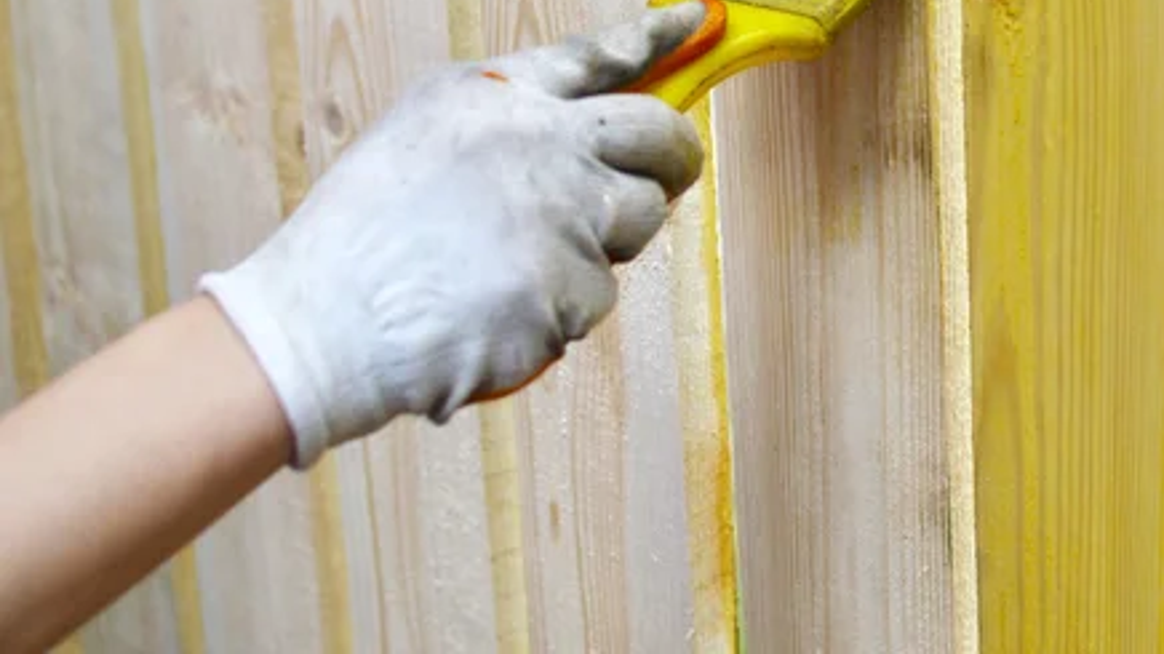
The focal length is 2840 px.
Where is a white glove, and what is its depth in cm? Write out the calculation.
Location: (463, 233)
Edge pixels: (276, 388), (698, 20)
Apparent size = √((698 - 276)² + (388 - 20)²) = 560 px
True size ≈ 16.9 cm
Distance = focal length × true size / apparent size = 2840 × 16.9 / 560 = 85.7 cm
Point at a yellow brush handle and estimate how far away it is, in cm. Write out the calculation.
Location: (719, 60)
Edge pixels: (473, 401), (762, 12)
Apparent size = √((762 - 473)² + (401 - 12)²) = 485 px
True size ≈ 15.0 cm
Distance = focal length × true size / apparent size = 2840 × 15.0 / 485 = 87.8 cm
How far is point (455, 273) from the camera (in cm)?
85.0
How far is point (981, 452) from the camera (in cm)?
91.0
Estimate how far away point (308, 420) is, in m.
0.85
